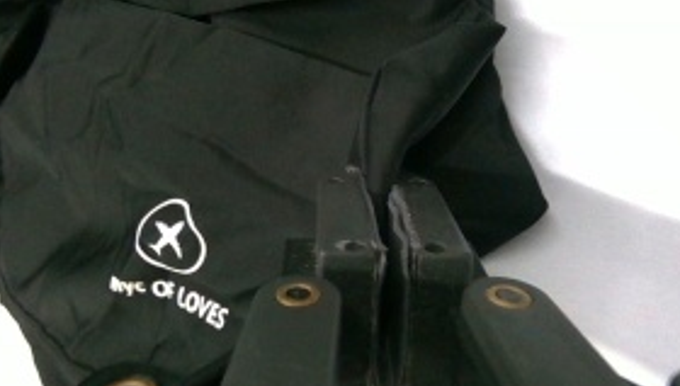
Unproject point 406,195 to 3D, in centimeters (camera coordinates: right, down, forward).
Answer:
(1.2, 0.0, 9.5)

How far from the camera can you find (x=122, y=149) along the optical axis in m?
0.176

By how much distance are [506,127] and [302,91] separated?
7.2cm

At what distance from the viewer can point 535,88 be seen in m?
0.120

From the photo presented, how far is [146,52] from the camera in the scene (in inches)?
7.33

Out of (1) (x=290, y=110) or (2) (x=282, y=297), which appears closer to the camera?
(2) (x=282, y=297)

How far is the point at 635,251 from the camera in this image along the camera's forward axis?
10.6cm

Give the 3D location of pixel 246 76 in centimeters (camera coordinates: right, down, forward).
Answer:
(-3.0, -3.8, 16.8)

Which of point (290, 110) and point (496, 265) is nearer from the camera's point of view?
point (496, 265)

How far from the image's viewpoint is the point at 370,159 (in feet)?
0.364

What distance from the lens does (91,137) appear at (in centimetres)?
18.5

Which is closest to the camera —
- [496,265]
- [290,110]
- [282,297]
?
[282,297]

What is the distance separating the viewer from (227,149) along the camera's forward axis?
0.162m

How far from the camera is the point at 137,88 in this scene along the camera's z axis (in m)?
0.182

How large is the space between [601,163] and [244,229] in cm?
9.0

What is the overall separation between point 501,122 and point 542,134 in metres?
0.017

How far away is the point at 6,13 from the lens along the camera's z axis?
22.2 cm

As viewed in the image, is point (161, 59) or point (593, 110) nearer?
point (593, 110)

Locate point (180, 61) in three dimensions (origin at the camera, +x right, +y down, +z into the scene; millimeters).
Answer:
(-55, -46, 180)

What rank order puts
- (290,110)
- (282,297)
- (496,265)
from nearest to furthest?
(282,297) < (496,265) < (290,110)

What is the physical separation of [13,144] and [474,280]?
0.658 ft

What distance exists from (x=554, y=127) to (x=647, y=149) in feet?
0.063

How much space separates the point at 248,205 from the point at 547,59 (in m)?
0.086
